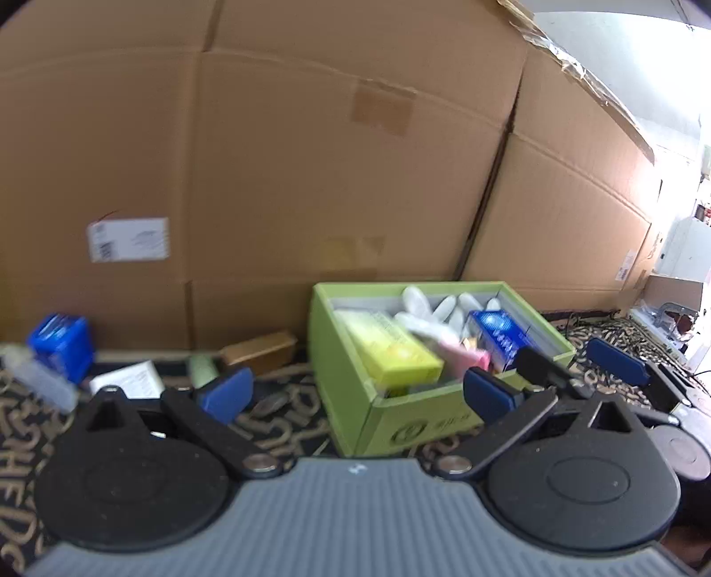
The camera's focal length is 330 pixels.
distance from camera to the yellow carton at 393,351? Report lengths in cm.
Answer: 30.0 cm from the camera.
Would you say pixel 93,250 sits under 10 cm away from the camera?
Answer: No.
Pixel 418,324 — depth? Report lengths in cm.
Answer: Roughly 35.2 cm.
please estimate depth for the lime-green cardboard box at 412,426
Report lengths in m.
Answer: The depth is 0.260 m.
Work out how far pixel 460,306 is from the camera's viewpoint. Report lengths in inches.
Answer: It's 16.3 in away.
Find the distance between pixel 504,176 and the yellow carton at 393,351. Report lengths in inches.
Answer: 10.2 in or so.
